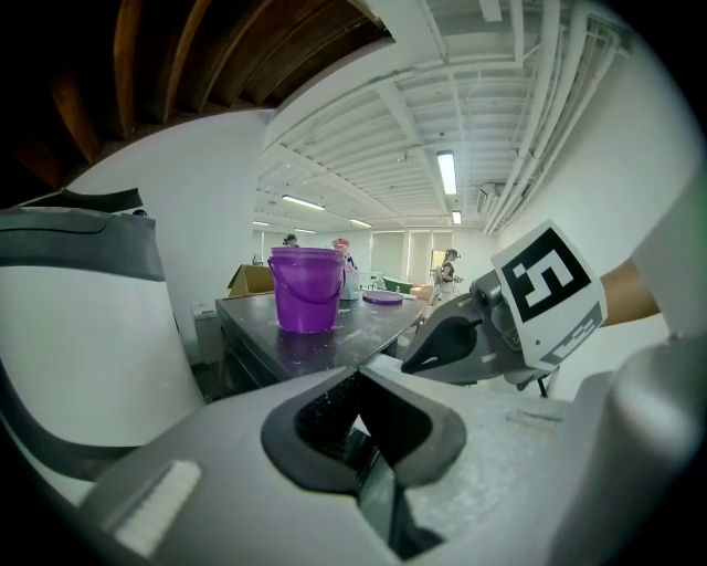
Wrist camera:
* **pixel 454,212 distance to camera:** 330.9 cm
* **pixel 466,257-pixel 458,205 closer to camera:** pixel 458,205
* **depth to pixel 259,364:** 25.1 cm
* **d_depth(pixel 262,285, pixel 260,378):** 80.6 cm
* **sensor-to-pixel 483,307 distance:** 12.6 cm
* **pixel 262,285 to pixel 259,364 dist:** 94.9 cm
